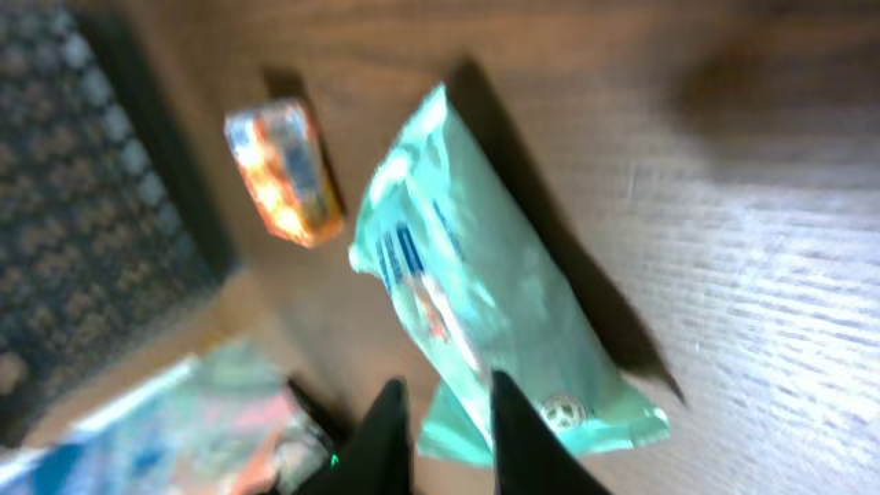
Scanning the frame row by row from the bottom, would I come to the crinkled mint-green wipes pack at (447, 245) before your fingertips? no
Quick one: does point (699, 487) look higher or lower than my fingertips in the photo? lower
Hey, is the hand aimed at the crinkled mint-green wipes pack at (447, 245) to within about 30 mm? yes
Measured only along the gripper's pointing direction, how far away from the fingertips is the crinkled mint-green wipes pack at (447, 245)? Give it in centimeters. 5.1 cm
